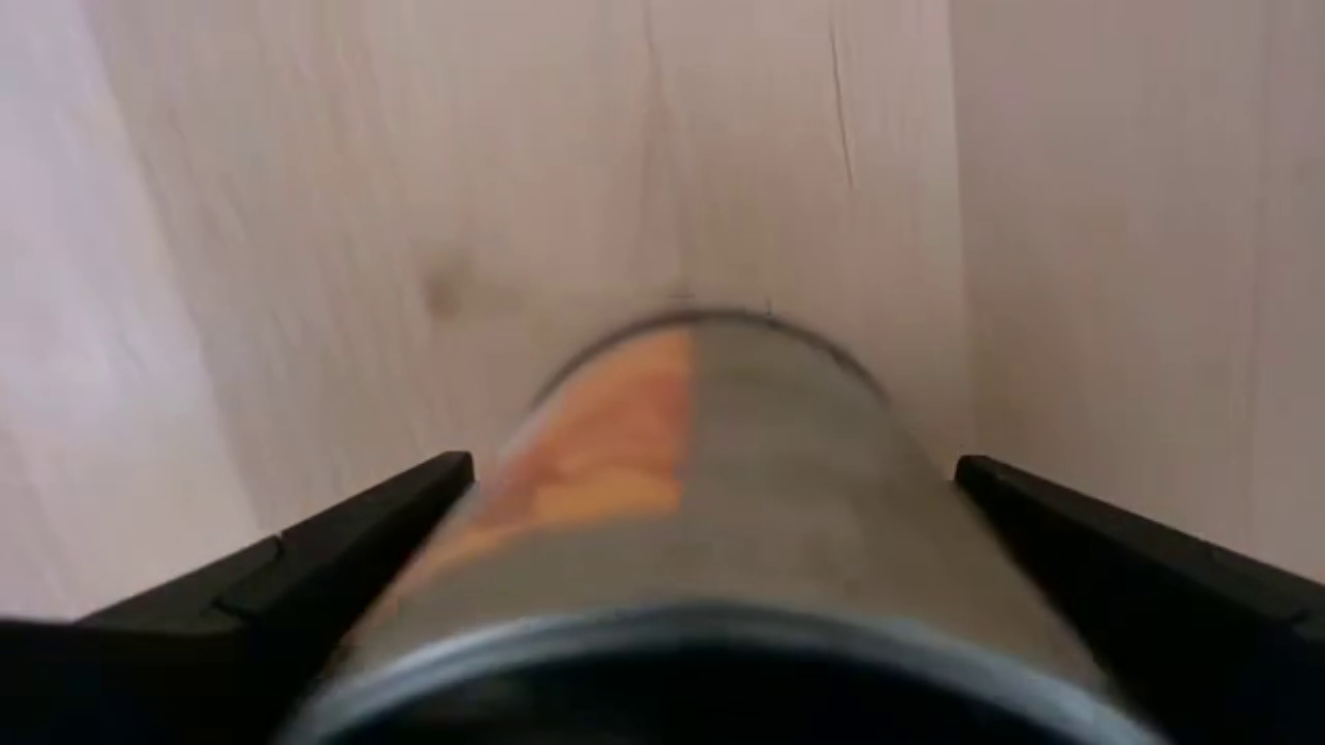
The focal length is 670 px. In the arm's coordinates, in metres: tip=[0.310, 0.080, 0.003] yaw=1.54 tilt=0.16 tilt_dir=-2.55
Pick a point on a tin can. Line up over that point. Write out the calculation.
Tin can: pixel (715, 570)
Spot straight below the gripper: (724, 482)
Error right in the picture ~ -0.001 m
Error up in the picture ~ 0.014 m, ignoring height (the point only appears below the landing spot because of the viewpoint)
Picture right, in the arm's axes = (cos(yaw), sin(yaw)) = (cos(1.54), sin(1.54)) = (0.031, 1.000)
Picture up, in the arm's axes = (-sin(yaw), cos(yaw)) = (-1.000, 0.031)
Move = error right * picture right + error up * picture up = -0.001 * (0.031, 1.000) + 0.014 * (-1.000, 0.031) = (-0.014, -0.001) m
Goal = tip + move = (0.310, 0.080) + (-0.014, -0.001) = (0.296, 0.079) m
Distance to move = sqrt((-0.014)**2 + (-0.001)**2) = 0.014 m
Already lined up (within 0.02 m)? 0.014 < 0.02, so yes
